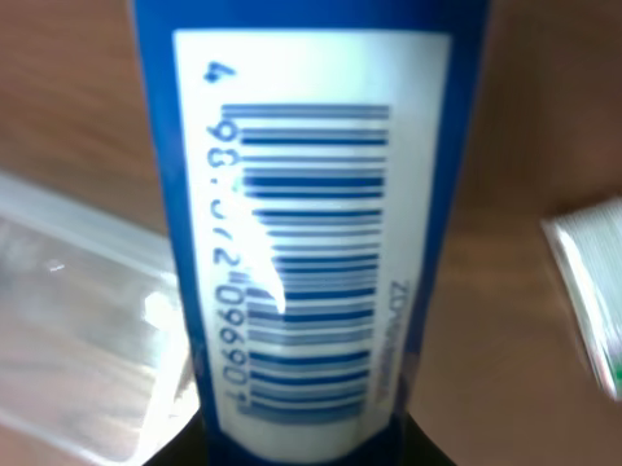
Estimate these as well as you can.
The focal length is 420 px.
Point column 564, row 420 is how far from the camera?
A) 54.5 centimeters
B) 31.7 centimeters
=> B
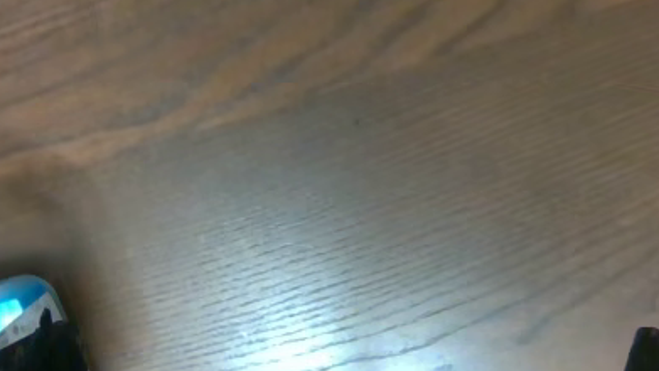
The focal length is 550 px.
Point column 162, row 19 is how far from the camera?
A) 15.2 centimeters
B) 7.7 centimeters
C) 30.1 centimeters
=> C
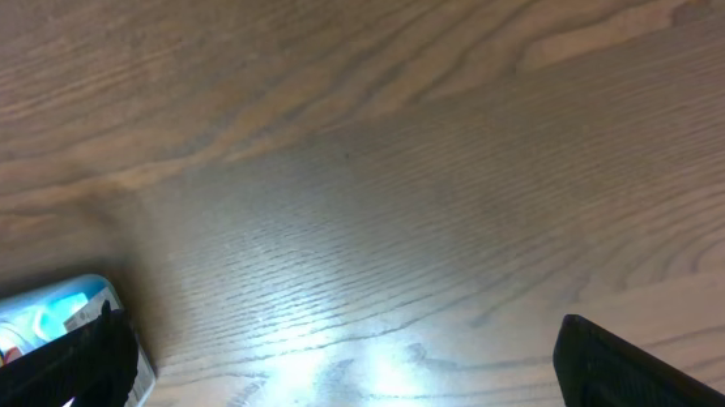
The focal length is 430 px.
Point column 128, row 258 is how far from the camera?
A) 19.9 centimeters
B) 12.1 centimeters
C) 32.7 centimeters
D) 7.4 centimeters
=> C
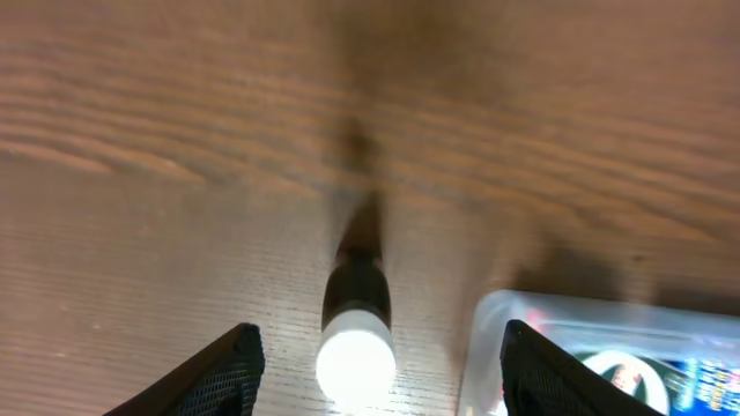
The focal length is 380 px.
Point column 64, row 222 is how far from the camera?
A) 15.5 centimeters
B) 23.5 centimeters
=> B
